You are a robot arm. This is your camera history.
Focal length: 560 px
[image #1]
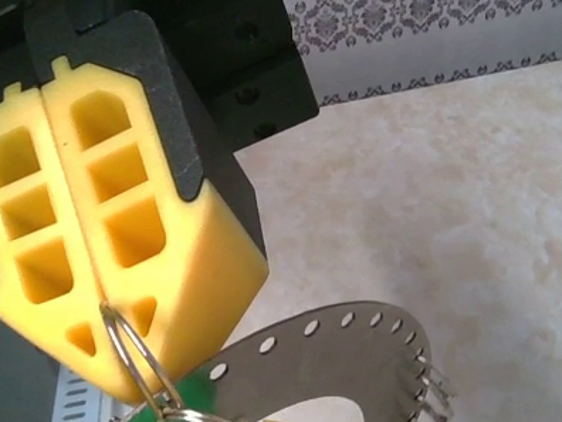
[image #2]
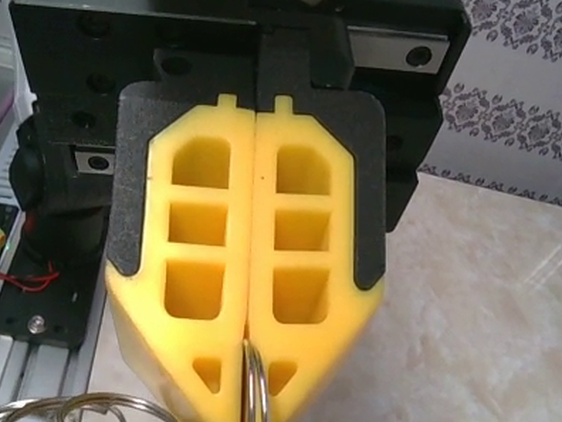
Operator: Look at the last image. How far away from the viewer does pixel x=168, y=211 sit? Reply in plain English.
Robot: It's about 0.100 metres away.
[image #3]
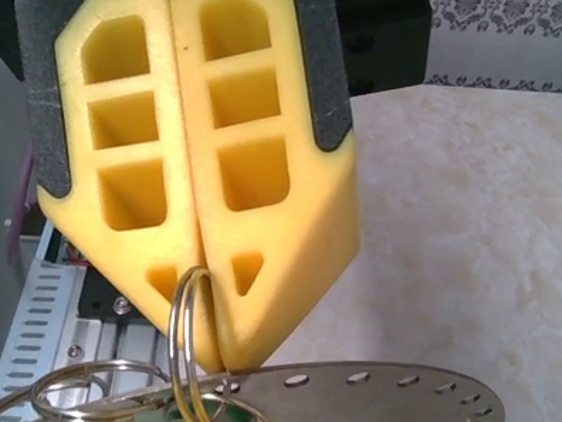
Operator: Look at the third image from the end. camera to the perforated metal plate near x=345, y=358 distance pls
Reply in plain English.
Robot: It's roughly 0.135 metres from the lens.
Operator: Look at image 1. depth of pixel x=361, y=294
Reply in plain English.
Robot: Estimated at 0.481 metres.
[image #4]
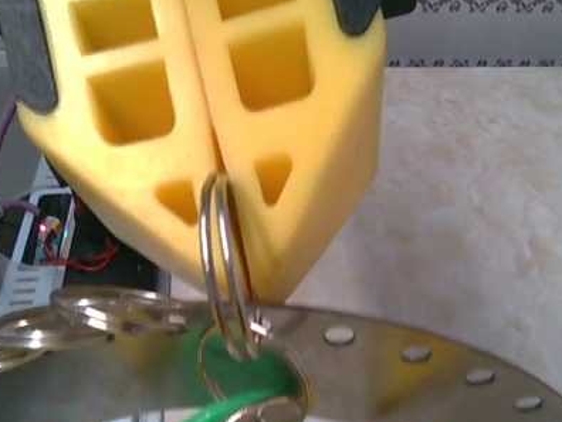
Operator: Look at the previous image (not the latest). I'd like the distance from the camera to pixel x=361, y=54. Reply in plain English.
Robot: I'd estimate 0.136 metres.
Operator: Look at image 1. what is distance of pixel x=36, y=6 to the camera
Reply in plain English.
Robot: The camera is 0.116 metres from pixel x=36, y=6.
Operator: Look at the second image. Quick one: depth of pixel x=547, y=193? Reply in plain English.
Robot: 0.909 metres.
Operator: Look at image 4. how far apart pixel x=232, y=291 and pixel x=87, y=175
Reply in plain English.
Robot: It comes to 0.025 metres.
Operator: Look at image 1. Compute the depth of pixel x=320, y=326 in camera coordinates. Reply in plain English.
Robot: It's roughly 0.124 metres from the lens.
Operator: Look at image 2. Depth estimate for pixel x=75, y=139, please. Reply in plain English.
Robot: About 0.141 metres.
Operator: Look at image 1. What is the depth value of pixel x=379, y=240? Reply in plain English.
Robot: Roughly 0.524 metres from the viewpoint.
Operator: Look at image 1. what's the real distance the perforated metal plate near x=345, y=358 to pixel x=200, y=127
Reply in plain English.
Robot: Somewhere around 0.066 metres.
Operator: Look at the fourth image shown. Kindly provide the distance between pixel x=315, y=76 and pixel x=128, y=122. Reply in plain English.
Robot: 0.027 metres or so.
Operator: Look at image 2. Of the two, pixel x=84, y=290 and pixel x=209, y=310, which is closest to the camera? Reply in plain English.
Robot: Going with pixel x=209, y=310.
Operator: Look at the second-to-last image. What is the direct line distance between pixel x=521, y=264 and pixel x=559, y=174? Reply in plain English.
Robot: Around 0.148 metres, point to point.
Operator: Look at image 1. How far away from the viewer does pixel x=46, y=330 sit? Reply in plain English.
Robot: It's about 0.096 metres away.
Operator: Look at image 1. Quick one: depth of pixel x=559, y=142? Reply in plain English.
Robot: Its depth is about 0.595 metres.
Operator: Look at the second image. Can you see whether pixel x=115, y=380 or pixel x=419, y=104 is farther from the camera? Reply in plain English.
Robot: Pixel x=115, y=380 is more distant.
